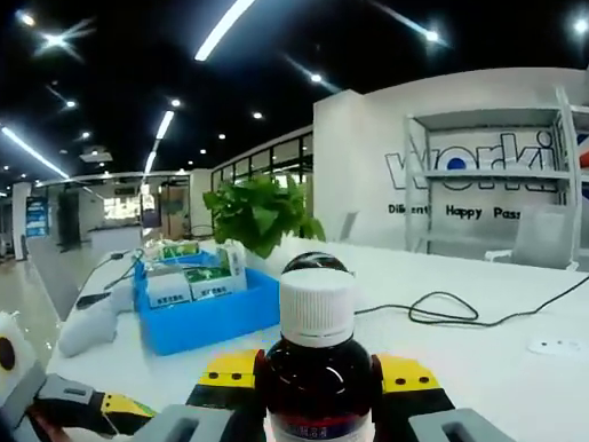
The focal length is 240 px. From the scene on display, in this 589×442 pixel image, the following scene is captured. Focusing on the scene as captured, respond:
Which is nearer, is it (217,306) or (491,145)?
(217,306)

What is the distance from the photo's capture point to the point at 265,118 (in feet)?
14.406

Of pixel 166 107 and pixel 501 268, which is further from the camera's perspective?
pixel 166 107

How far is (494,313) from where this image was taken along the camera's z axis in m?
0.310

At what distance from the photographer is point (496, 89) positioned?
155.0 cm

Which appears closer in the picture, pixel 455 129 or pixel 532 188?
pixel 532 188

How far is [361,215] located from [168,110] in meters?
3.610

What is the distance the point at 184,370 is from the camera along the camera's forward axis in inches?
9.68

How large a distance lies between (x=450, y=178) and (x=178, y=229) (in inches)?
236.49

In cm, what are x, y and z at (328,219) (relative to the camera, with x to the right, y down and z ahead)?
(46.0, -2.4, 324.2)

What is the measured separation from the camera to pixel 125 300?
404 mm

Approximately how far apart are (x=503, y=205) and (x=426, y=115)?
3.761 ft

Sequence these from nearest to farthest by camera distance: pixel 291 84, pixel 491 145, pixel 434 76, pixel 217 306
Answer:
pixel 217 306
pixel 491 145
pixel 434 76
pixel 291 84

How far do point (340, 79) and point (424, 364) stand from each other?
11.290 feet

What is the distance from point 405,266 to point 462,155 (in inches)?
80.00

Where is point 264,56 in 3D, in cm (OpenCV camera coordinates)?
(-43.1, -201.3, 247.1)

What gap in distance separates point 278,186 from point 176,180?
6.389 meters

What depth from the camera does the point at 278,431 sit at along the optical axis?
0.254ft

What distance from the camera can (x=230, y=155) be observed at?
632.2 cm

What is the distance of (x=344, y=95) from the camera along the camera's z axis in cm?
291.6

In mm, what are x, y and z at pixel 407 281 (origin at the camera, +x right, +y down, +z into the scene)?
(292, 155, 566)

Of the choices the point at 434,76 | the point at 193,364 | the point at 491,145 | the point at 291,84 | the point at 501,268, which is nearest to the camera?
the point at 193,364

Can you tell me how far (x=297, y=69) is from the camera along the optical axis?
2763 mm
